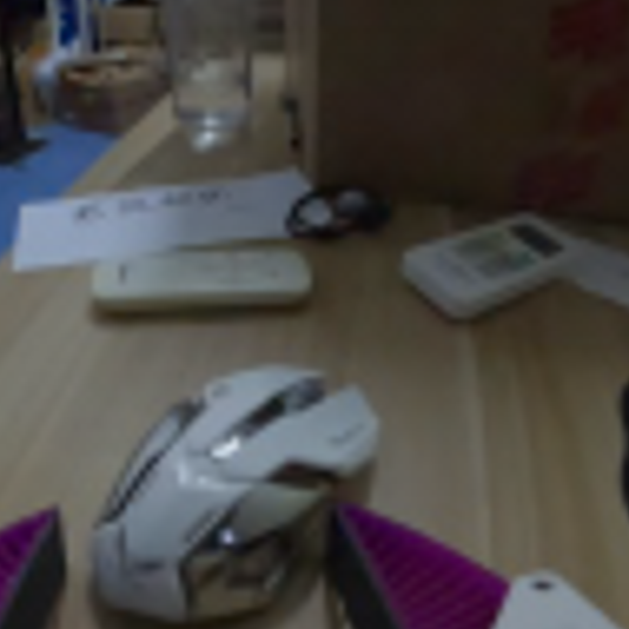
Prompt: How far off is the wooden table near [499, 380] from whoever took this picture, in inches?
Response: approximately 11.2 in

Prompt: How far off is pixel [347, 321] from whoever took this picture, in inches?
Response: approximately 12.3 in

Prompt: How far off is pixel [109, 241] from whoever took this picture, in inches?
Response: approximately 14.0 in

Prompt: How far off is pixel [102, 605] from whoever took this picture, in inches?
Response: approximately 6.8 in

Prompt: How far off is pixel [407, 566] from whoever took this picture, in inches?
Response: approximately 4.9 in

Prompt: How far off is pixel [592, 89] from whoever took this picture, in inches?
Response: approximately 14.5 in

